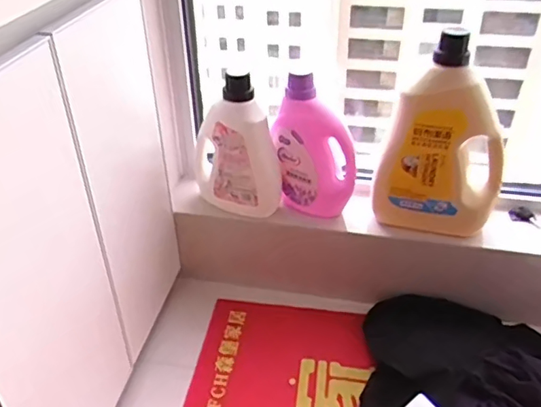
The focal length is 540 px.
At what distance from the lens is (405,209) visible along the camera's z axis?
3.450 feet

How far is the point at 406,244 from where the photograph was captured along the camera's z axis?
1.089 m

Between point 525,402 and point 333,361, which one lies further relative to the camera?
point 333,361

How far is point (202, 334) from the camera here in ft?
3.608

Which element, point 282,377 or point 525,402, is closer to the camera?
point 525,402

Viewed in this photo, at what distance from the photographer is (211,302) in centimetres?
116.9

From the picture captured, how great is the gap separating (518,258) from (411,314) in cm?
23.5

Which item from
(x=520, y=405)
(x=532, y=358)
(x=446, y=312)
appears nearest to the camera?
(x=520, y=405)

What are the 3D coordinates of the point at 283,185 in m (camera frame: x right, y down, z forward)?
(0.027, -0.037, 1.116)

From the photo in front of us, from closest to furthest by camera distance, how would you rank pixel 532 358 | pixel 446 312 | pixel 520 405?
pixel 520 405 < pixel 532 358 < pixel 446 312

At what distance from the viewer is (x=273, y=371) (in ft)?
3.368

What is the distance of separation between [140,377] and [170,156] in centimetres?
47.4

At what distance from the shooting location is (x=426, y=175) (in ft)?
3.263

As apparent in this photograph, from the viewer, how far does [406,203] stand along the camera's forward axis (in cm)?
104.0

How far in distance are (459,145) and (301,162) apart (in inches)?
11.56

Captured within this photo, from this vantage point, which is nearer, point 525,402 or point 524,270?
point 525,402

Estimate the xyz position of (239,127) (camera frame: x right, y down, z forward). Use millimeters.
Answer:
(-58, -142, 1015)

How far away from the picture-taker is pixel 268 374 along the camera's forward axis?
3.349 ft

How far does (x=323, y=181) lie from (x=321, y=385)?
15.15 inches

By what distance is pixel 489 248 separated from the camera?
3.468ft

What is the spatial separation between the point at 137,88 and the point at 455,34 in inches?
21.71

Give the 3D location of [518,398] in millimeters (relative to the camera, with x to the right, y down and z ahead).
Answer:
(406, 319, 891)

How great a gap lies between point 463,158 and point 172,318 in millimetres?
662
